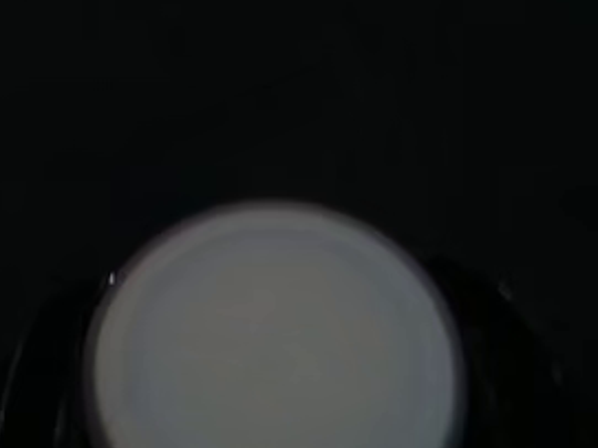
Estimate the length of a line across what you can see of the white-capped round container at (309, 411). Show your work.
Real size ≈ 3.0 cm
Endpoints: (89, 411), (462, 411)
Size in pixels = 462 − 89 = 373 px
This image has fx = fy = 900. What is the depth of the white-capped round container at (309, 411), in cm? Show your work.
Depth = focal length × real size ÷ size in pixels = 900 × 3.0 ÷ 373 = 7.2 cm
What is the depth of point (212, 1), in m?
0.665
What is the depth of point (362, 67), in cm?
65.6
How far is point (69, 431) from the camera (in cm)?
7.8
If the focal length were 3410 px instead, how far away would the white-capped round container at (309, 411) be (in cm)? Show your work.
Depth = focal length × real size ÷ size in pixels = 3410 × 3.0 ÷ 373 = 27.4 cm
